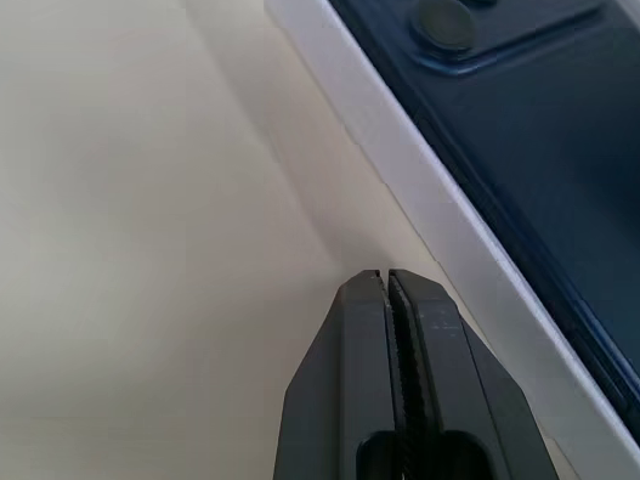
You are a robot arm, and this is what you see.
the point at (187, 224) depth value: 4.0in
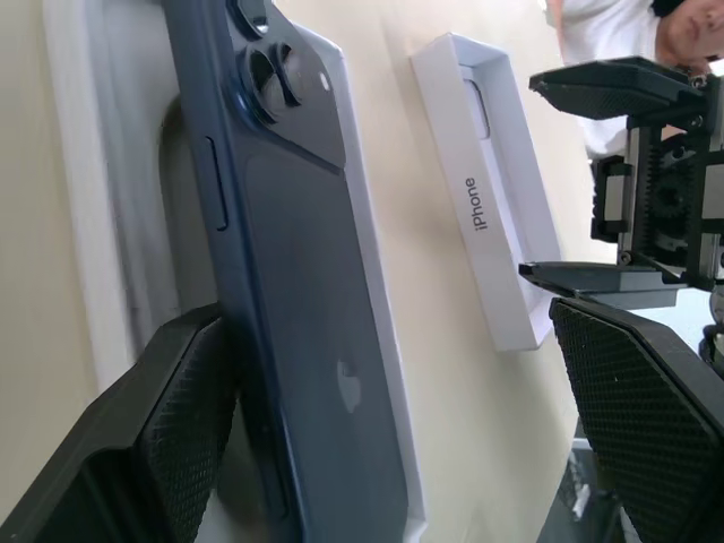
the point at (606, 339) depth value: 3.1in
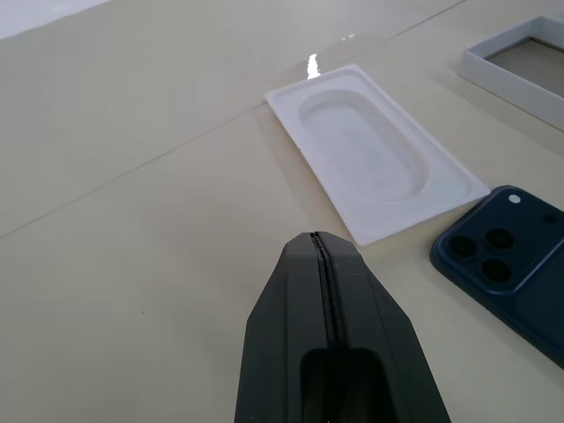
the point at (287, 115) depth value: 10.4in
